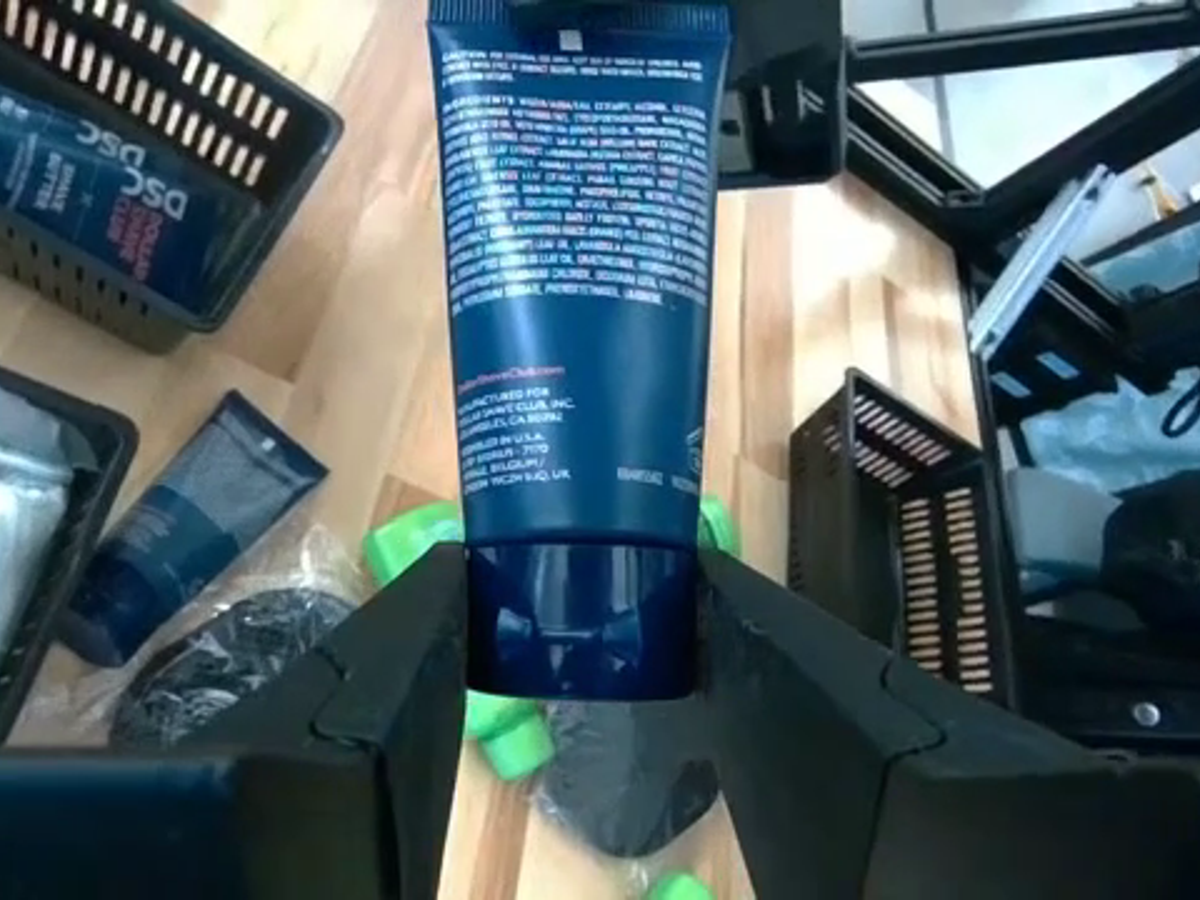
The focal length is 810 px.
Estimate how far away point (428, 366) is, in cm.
34.6
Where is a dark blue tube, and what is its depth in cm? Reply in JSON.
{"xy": [578, 96], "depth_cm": 10.0}
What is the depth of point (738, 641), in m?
0.08
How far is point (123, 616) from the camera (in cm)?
22.4
